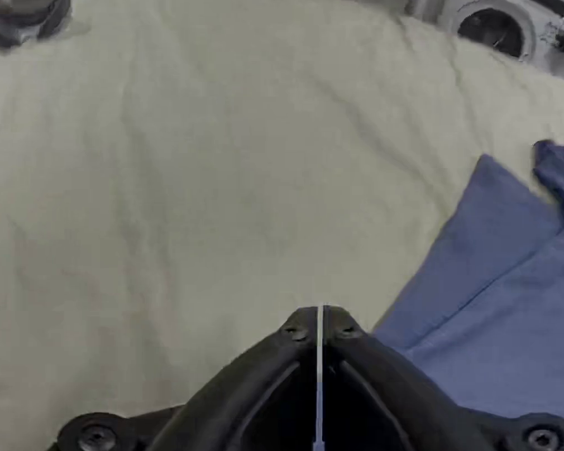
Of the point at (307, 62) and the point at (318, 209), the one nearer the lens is the point at (318, 209).
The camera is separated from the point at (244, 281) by 234 mm.
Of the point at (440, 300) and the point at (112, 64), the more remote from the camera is the point at (112, 64).
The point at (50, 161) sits 259 mm from the camera.
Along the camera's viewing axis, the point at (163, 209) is 256 mm out.
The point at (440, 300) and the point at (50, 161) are 381 mm apart.
